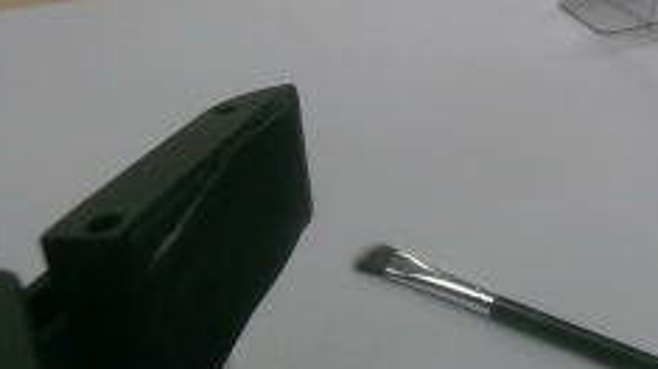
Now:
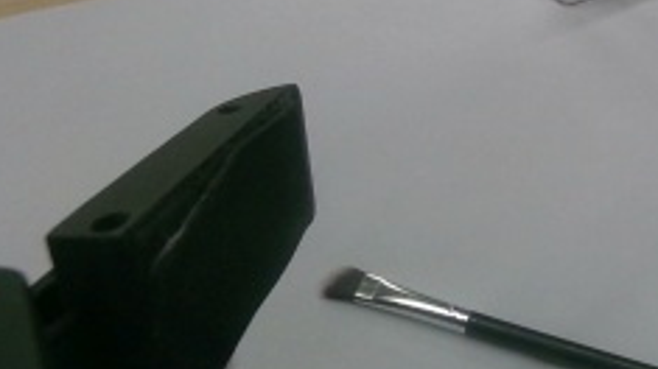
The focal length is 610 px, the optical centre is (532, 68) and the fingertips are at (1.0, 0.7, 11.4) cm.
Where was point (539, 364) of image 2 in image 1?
[557, 350]
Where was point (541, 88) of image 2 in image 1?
[573, 105]
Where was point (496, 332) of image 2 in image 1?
[519, 316]
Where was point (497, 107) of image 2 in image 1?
[529, 118]
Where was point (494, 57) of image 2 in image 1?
[529, 74]
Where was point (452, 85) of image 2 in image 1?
[486, 95]
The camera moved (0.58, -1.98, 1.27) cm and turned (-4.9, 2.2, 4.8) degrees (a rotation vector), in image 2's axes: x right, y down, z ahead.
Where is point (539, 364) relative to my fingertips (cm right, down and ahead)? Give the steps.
In image 1: (557, 350)
Lens distortion: small
With the camera's turn undone = (557, 350) rotated by (4.9, -2.2, -4.8) degrees = (554, 287)
Disparity in y = 287 - 364 = -77 px
Pixels from centre = 287 - 68 = 219 px
Depth = (focal length × move down - pixels from centre × move ahead) / disparity = (610 × (-1.98) - 219 × 1.27) / (-77) = (-1207.8 - 278.13) / (-77) = -1485.93 / (-77) = 19.3 cm
Right of the camera = (x - centre x) × depth / focal length = (539 - 532) × 19.3 / 610 = 0.2 cm
Down from the camera = (y - centre y) × depth / focal length = (364 - 68) × 19.3 / 610 = 9.4 cm
From the fingertips = (right, down, depth) - fingertips = (0.2, 9.4, 19.3) - (1.0, 0.7, 11.4) = (-0.8, 8.7, 7.9) cm
Would closing now pinch that exact spot? no
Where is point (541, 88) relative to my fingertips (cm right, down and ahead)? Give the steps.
In image 1: (573, 105)
Lens distortion: small
With the camera's turn undone = (573, 105) rotated by (4.9, -2.2, -4.8) degrees = (550, 50)
Disparity in y = 50 - 88 = -38 px
Pixels from centre = 50 - 68 = -18 px
Depth = (focal length × move down - pixels from centre × move ahead) / disparity = (610 × (-1.98) - (-18) × 1.27) / (-38) = (-1207.8 - (-22.86)) / (-38) = -1184.94 / (-38) = 31.2 cm
Right of the camera = (x - centre x) × depth / focal length = (541 - 532) × 31.2 / 610 = 0.5 cm
Down from the camera = (y - centre y) × depth / focal length = (88 - 68) × 31.2 / 610 = 1.0 cm
From the fingertips = (right, down, depth) - fingertips = (0.5, 1.0, 31.2) - (1.0, 0.7, 11.4) = (-0.5, 0.3, 19.8) cm
Would closing now pinch that exact spot? no
